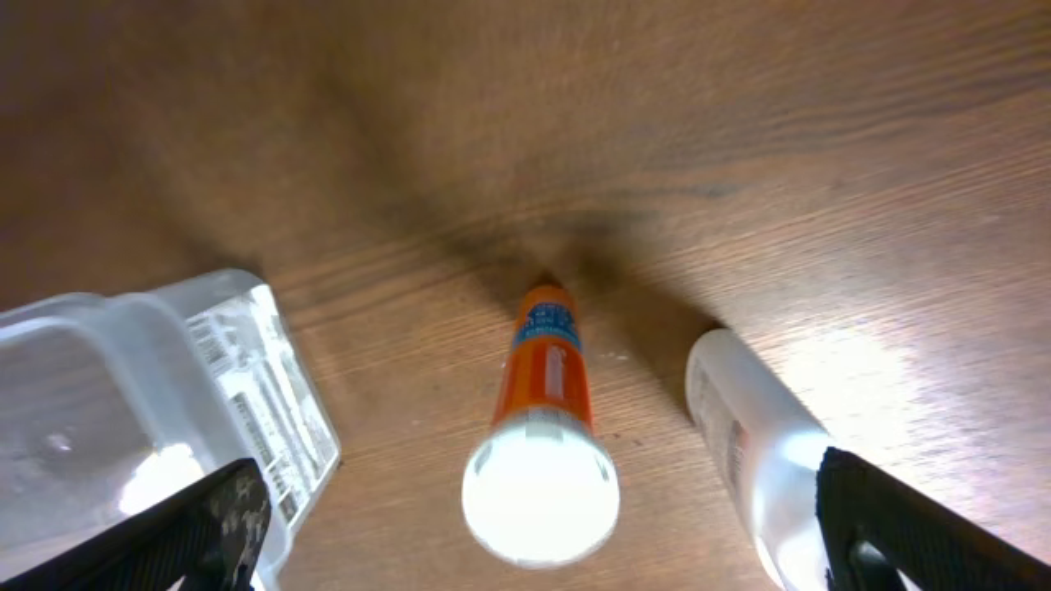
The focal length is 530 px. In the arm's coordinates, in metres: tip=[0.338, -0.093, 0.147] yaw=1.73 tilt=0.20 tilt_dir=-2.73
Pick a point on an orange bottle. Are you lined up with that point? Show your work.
Orange bottle: at (542, 491)
Going straight down, the gripper lands at: (535, 335)
Offset right in the picture ≈ 0.004 m
Offset up in the picture ≈ -0.021 m
Picture right, in the arm's axes = (cos(yaw), sin(yaw)) = (cos(1.73), sin(1.73)) = (-0.159, 0.987)
Picture up, in the arm's axes = (-sin(yaw), cos(yaw)) = (-0.987, -0.159)
Move = offset right × picture right + offset up × picture up = 0.004 × (-0.159, 0.987) + (-0.021) × (-0.987, -0.159) = (0.020, 0.007) m
Target = tip + move = (0.338, -0.093) + (0.020, 0.007) = (0.358, -0.086) m
Distance to move = √(0.020² + 0.007²) = 0.021 m
Lined up (within 0.02 m)? 0.021 ≥ 0.02, so no
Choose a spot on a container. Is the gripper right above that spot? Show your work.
Container: at (767, 440)
Going straight down, the gripper lands at: (535, 335)
Offset right in the picture ≈ 0.070 m
Offset up in the picture ≈ -0.023 m
Picture right, in the arm's axes = (cos(yaw), sin(yaw)) = (cos(1.73), sin(1.73)) = (-0.159, 0.987)
Picture up, in the arm's axes = (-sin(yaw), cos(yaw)) = (-0.987, -0.159)
Move = offset right × picture right + offset up × picture up = 0.070 × (-0.159, 0.987) + (-0.023) × (-0.987, -0.159) = (0.012, 0.073) m
Target = tip + move = (0.338, -0.093) + (0.012, 0.073) = (0.350, -0.020) m
Distance to move = √(0.012² + 0.073²) = 0.074 m
Lined up (within 0.02 m)? 0.074 ≥ 0.02, so no
